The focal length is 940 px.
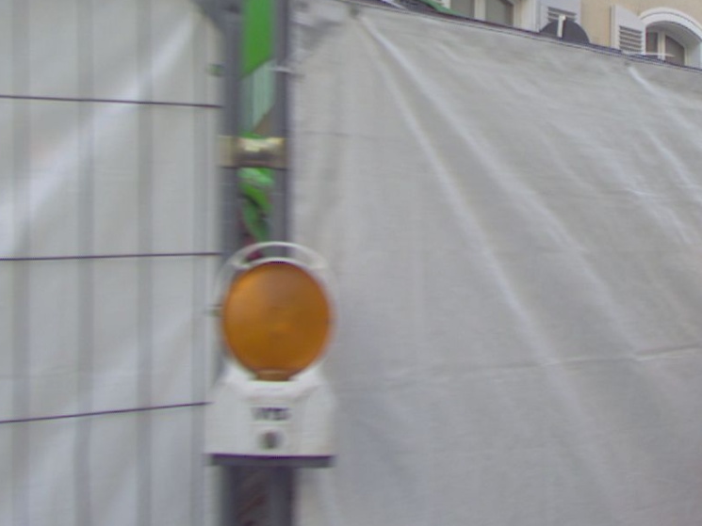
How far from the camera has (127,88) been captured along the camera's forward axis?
5.71 ft

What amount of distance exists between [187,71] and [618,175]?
3.35ft

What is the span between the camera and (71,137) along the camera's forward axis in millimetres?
1708

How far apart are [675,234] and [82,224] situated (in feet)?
4.79

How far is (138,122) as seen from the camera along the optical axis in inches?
63.8

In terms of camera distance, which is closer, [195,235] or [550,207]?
[195,235]

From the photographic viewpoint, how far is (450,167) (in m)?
1.72

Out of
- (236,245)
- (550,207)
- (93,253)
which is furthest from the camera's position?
(550,207)

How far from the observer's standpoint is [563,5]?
208 centimetres

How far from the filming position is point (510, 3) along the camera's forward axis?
5.85ft

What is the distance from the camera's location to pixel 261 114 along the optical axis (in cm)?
172

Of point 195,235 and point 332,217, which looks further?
point 195,235

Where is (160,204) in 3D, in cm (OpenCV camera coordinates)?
(-31, -9, 159)

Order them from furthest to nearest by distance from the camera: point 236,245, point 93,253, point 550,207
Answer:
point 550,207, point 236,245, point 93,253

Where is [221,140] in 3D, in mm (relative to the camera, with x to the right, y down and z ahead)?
(-225, -209, 1676)

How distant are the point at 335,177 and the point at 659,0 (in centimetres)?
95

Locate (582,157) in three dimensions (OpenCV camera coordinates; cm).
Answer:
(52, -23, 205)

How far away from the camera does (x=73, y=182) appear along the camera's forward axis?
5.34 feet

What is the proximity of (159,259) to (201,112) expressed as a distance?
0.26m

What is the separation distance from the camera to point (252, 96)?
5.72ft

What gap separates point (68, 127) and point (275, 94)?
38 centimetres

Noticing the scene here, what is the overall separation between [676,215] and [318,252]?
115cm

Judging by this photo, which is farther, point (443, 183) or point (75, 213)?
point (443, 183)
